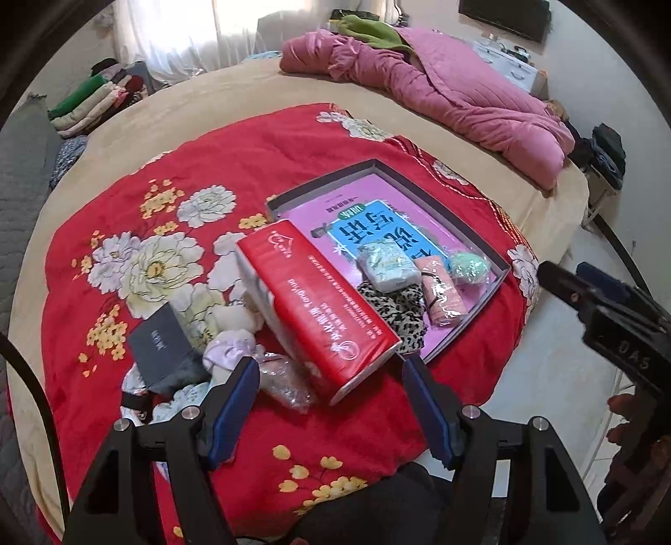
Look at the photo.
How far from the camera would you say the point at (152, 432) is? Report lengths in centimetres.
6.4 centimetres

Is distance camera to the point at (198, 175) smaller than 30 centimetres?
no

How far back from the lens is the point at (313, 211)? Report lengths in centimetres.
38.5 centimetres

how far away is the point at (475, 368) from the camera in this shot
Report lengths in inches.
11.1 inches

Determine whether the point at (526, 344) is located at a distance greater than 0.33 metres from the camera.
yes

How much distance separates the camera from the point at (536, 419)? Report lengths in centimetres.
6.3 centimetres

